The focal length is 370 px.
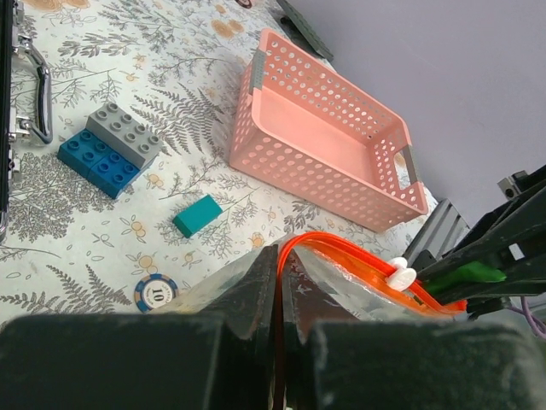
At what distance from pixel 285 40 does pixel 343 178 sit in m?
0.225

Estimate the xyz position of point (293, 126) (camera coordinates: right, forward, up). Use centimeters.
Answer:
(3.2, 57.6, 12.2)

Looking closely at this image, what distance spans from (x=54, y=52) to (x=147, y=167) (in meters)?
0.163

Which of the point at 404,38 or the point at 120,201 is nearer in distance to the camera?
the point at 120,201

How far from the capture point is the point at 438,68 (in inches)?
27.55

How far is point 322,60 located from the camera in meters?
0.764

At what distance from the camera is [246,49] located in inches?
24.37

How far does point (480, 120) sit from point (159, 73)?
1.926 feet

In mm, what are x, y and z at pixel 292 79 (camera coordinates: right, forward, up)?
(30, 576, 196)

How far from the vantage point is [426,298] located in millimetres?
182

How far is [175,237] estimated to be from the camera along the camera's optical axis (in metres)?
0.370

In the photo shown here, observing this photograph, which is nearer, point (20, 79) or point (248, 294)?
point (248, 294)

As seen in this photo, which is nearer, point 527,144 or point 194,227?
point 194,227

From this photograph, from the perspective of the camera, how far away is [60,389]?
0.099 feet

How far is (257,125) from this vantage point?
395mm

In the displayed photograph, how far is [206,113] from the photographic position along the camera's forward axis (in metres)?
0.485

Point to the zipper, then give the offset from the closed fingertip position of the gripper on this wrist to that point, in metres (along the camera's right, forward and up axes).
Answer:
[339, 250], offset (0.025, 0.002, 0.001)

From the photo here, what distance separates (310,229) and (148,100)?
0.258 metres
